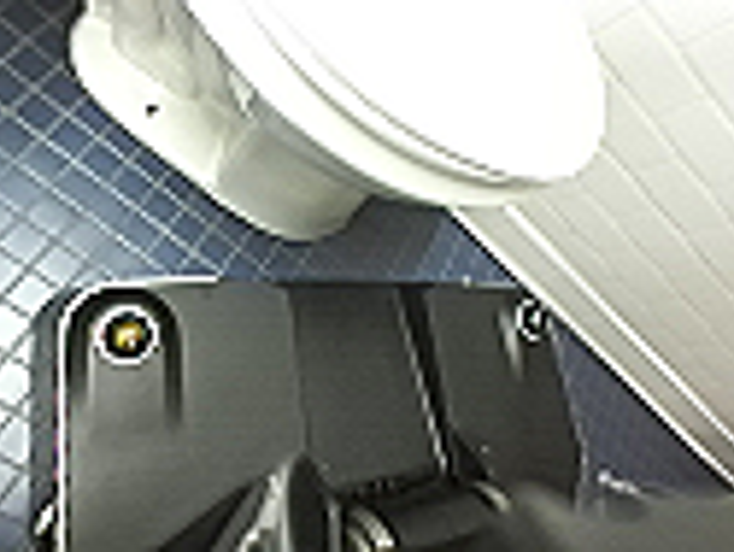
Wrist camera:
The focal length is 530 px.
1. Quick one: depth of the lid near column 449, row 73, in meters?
0.510m
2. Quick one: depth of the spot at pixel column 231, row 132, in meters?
0.845m
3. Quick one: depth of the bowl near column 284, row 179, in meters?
0.772m
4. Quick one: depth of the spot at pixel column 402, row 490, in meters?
0.590m
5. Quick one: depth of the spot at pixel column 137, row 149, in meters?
0.791m
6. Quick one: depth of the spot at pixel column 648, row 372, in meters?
1.299m
